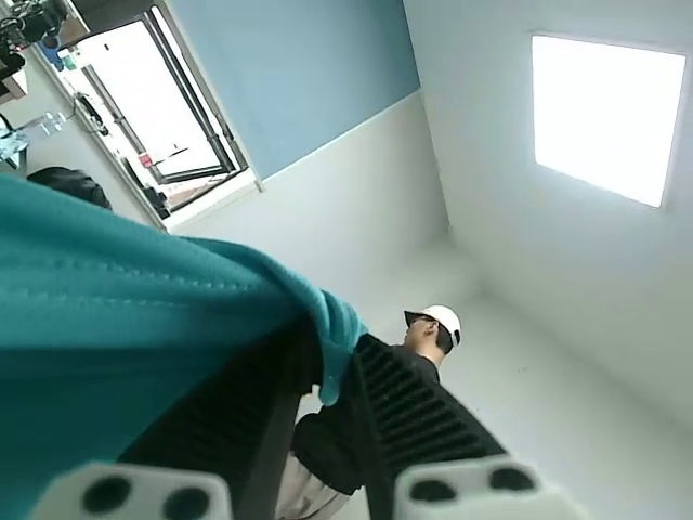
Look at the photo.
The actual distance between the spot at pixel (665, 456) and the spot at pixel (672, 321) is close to 0.79 m.
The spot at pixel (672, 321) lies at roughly 2.05 m from the camera.
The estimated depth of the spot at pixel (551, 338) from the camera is 3.06 m.
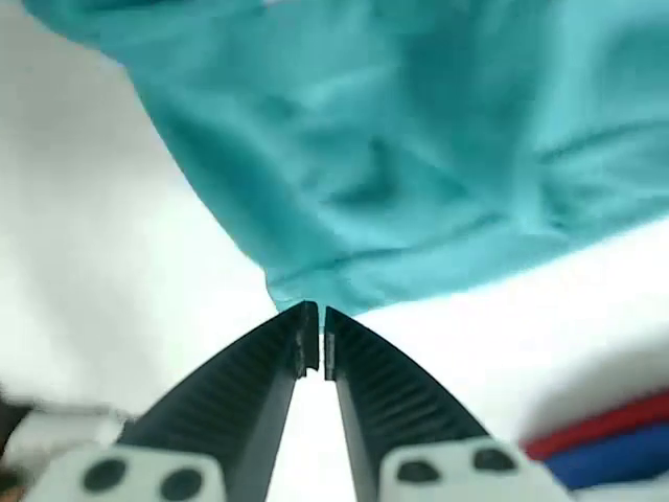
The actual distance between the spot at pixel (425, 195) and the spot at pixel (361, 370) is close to 0.07 m.
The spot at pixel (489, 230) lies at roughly 0.16 m from the camera.
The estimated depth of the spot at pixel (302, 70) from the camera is 0.14 m.
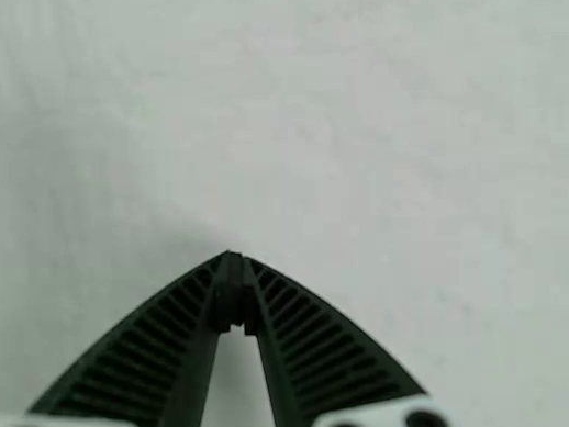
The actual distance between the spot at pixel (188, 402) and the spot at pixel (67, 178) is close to 0.11 m.
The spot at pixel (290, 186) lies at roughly 0.15 m from the camera.
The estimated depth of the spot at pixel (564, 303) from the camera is 0.13 m.
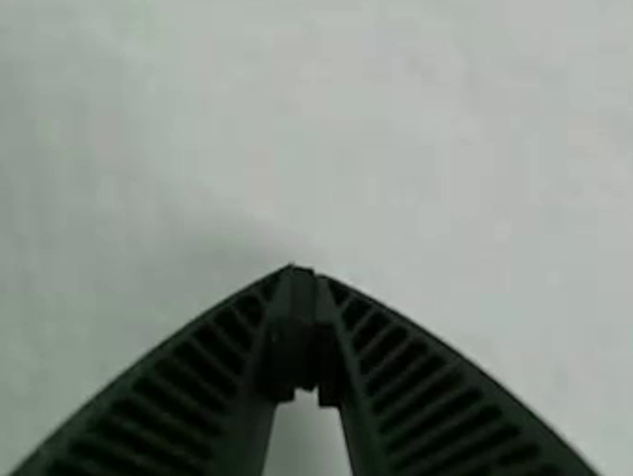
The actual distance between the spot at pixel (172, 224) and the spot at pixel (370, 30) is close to 0.05 m.
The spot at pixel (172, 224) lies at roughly 0.16 m from the camera.
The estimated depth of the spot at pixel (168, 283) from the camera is 0.16 m.
